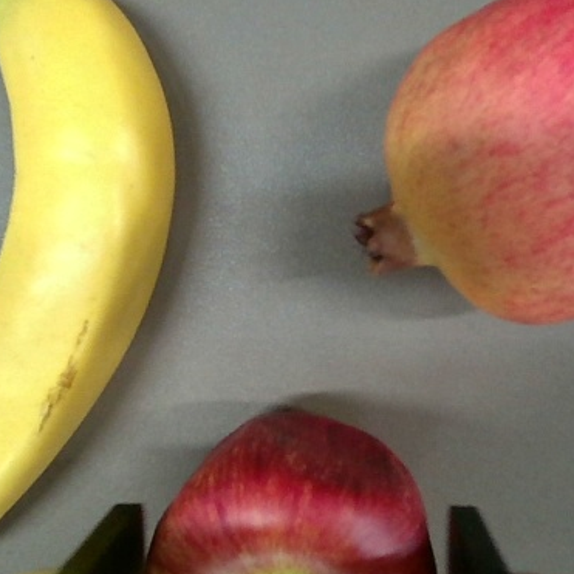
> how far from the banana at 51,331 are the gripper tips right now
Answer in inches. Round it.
Approx. 3 in
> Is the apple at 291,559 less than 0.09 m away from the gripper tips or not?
Yes
